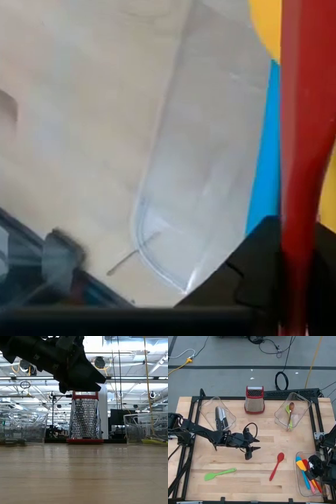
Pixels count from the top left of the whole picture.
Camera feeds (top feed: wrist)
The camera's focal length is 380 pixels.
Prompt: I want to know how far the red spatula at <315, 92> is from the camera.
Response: 6.1 cm

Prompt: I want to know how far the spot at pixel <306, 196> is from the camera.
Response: 6.9 cm

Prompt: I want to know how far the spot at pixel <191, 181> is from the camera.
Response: 18.4 cm

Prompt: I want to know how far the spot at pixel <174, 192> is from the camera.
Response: 19.4 cm

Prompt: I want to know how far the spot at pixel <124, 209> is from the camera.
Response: 22.2 cm

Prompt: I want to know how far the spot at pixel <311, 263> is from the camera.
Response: 7.6 cm

